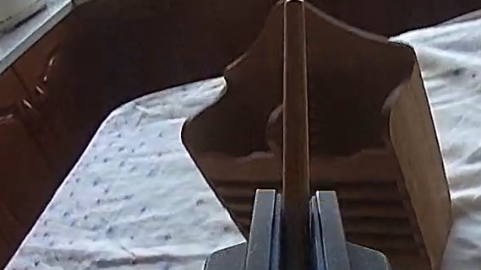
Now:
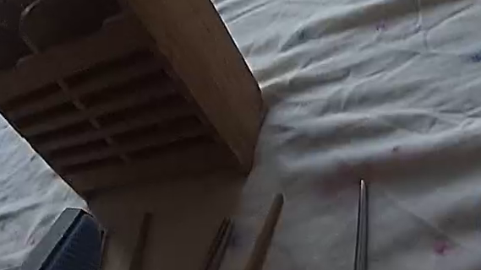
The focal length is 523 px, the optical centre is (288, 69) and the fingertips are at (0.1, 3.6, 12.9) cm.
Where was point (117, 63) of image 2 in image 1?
[358, 184]
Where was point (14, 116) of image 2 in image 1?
[223, 190]
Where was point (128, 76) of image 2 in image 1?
[363, 195]
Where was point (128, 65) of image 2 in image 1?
[368, 188]
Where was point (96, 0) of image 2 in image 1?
[349, 122]
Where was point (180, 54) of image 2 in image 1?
[415, 182]
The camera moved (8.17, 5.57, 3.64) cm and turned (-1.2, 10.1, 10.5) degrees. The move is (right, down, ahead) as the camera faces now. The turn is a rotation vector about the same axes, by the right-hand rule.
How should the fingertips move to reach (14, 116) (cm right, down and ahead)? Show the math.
In image 1: (223, 190)
Lens distortion: too large to triangulate
Depth by eye ≈ 28.1 cm
Right of the camera ≈ -16.4 cm
Down from the camera ≈ 2.8 cm
Offset = (right, down, depth) − fingertips = (-16.4, 2.8, 28.1) − (0.1, 3.6, 12.9) = (-16.5, -0.8, 15.2) cm
Between the fingers? no
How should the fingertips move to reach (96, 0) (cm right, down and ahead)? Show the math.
In image 1: (349, 122)
Lens distortion: significant, but it mostly cancels in the depth
Corrected for the turn = (349, 122) rotated by (1.2, -10.1, -10.5) degrees = (265, 107)
Disparity in x = 265 − 96 = 169 px
Pixels from centre = 265 − 288 = -23 px
Depth = (focal length × move right − pixels from centre × move ahead) / disparity = (523 × 8.17 − (-23) × 3.64) / 169 = (4272.91 − (-83.72)) / 169 = 4356.63 / 169 = 25.8 cm
Right of the camera ≈ -10.0 cm
Down from the camera ≈ -3.6 cm
Offset = (right, down, depth) − fingertips = (-10.0, -3.6, 25.8) − (0.1, 3.6, 12.9) = (-10.1, -7.2, 12.9) cm
Between the fingers? no
